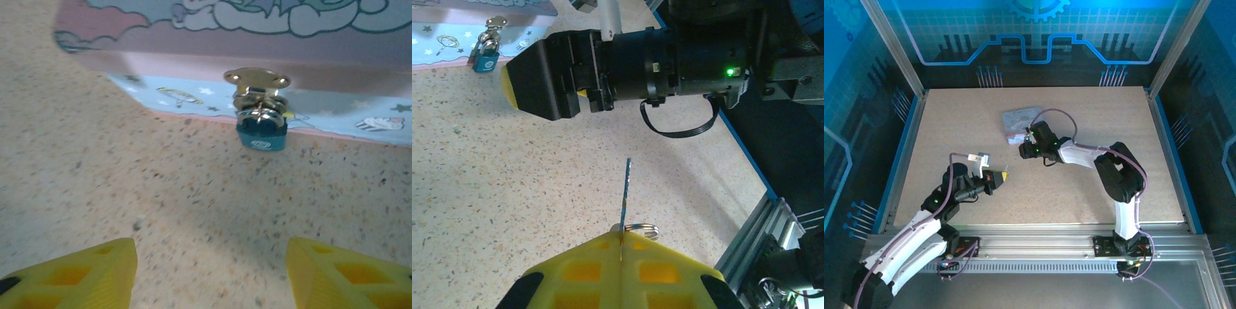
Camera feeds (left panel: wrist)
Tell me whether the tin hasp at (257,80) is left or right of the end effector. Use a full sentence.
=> Horizontally, the tin hasp at (257,80) is offset from the gripper to the right.
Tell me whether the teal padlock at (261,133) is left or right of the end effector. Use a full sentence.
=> Horizontally, the teal padlock at (261,133) is offset from the gripper to the right.
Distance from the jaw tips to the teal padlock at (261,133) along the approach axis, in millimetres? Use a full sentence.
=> The gripper's remaining advance to be level with the teal padlock at (261,133) is 45 mm.
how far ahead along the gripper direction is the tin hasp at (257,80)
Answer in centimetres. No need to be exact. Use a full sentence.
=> The fingertips would come level with the tin hasp at (257,80) after a forward move of 2 cm.
